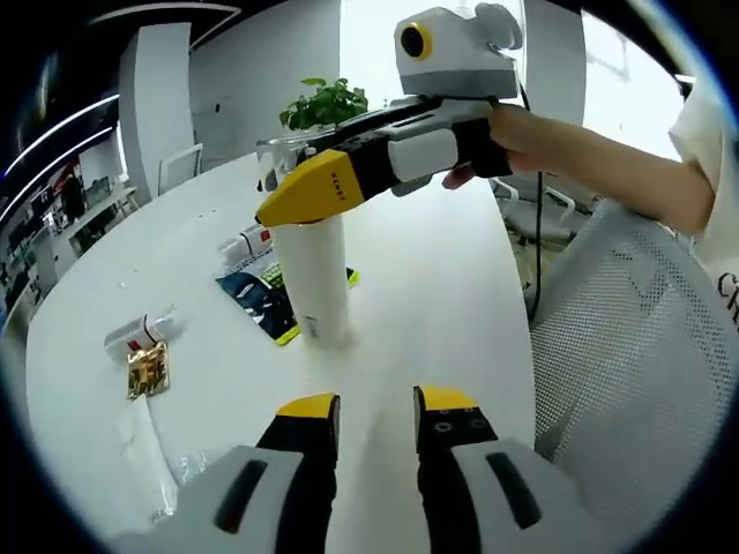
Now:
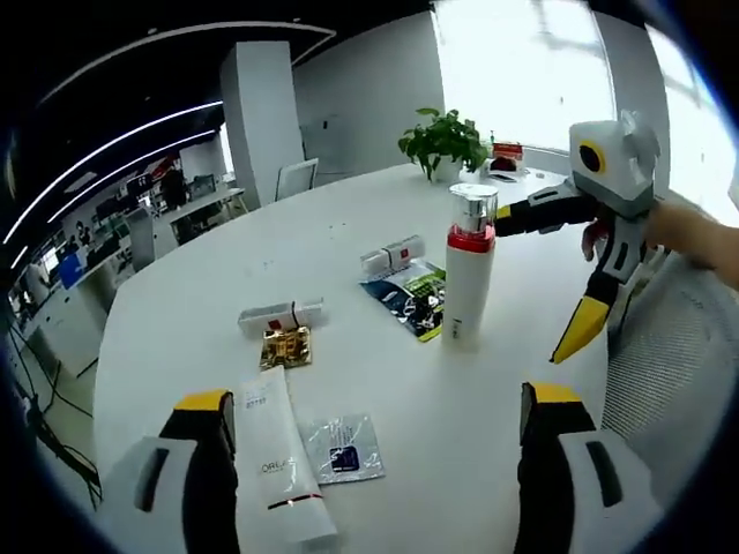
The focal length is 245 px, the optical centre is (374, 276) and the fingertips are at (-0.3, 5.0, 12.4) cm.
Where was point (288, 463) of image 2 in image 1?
[166, 513]
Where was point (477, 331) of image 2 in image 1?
[344, 326]
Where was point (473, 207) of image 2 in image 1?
[294, 158]
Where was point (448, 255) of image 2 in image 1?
[276, 233]
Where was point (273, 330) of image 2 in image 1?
[135, 352]
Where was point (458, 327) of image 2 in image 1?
[314, 324]
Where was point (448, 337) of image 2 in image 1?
[308, 337]
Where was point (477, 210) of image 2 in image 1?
[298, 162]
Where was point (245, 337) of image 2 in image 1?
[116, 363]
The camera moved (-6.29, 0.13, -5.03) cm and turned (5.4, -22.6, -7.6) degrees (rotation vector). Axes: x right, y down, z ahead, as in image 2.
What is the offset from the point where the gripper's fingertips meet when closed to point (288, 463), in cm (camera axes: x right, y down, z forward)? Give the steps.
In image 1: (166, 513)
Lens distortion: too large to triangulate
Depth ≈ 13.4 cm
Right of the camera ≈ -6.5 cm
Down from the camera ≈ 14.0 cm
From the fingertips = (right, down, depth) - fingertips = (-6.5, 14.0, 13.4) - (-0.3, 5.0, 12.4) = (-6.2, 9.0, 1.0) cm
If I closed now, would that point be between the fingertips? no
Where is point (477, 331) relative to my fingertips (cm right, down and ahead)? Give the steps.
In image 1: (344, 326)
Lens distortion: too large to triangulate
Depth ≈ 23.5 cm
Right of the camera ≈ 10.7 cm
Down from the camera ≈ 5.8 cm
From the fingertips = (right, down, depth) - fingertips = (10.7, 5.8, 23.5) - (-0.3, 5.0, 12.4) = (11.0, 0.8, 11.1) cm
If I closed now, would that point be between the fingertips? no
